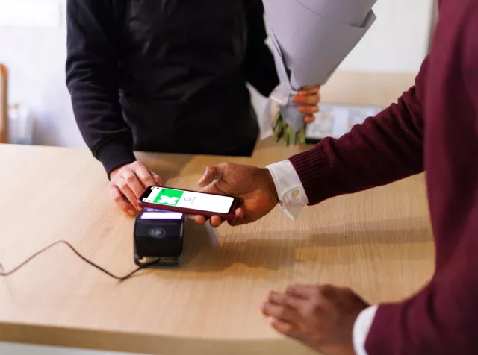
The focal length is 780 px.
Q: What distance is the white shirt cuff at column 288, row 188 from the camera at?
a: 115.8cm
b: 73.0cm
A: a
